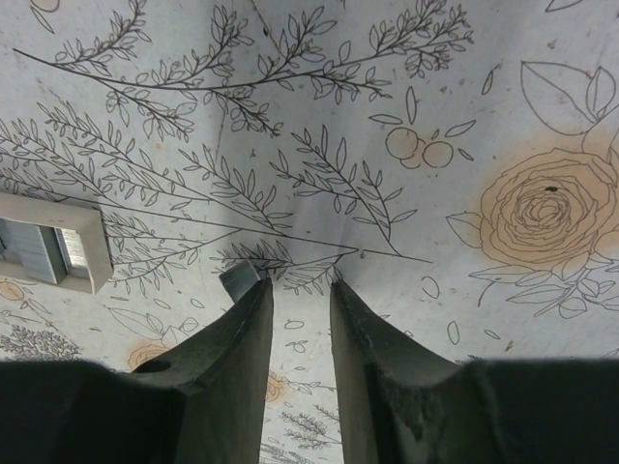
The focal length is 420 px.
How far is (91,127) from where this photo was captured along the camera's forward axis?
0.127 m

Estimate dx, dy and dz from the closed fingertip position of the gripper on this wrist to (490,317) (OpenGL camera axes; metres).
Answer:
(0.068, -0.011, -0.001)

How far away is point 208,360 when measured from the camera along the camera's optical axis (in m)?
0.077

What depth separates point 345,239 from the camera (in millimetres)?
138

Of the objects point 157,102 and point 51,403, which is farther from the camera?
point 157,102

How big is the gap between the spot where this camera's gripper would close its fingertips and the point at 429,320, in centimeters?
5.0

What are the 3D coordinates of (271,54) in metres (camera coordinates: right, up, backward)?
(-0.010, 0.046, -0.108)

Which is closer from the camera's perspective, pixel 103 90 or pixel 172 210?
pixel 103 90

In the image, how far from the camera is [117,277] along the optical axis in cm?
16.4

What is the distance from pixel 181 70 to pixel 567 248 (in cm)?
12.6

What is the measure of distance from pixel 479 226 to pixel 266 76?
7.7 cm

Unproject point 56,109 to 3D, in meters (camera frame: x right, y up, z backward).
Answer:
(-0.077, 0.037, -0.125)

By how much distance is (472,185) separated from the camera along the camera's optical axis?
0.121 m

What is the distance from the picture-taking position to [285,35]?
0.344 ft

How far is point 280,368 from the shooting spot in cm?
18.4

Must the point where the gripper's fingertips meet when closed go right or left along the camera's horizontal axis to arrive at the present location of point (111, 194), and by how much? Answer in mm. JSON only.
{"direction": "left", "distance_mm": 64}

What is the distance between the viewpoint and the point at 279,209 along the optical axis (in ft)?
0.443

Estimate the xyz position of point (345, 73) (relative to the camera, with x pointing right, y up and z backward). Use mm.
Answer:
(9, 41, -108)

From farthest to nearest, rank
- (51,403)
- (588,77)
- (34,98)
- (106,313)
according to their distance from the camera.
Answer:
(106,313)
(34,98)
(588,77)
(51,403)

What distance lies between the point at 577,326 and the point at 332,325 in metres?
0.086

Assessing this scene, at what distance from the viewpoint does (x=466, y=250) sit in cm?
13.5

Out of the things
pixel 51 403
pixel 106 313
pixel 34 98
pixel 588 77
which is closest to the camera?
pixel 51 403

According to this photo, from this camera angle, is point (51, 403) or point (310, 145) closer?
point (51, 403)

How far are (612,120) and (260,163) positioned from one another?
9.4cm

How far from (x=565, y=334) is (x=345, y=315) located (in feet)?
0.310

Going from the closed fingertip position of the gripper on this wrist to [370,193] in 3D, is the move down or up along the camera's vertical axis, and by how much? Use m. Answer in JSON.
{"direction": "up", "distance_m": 0.032}
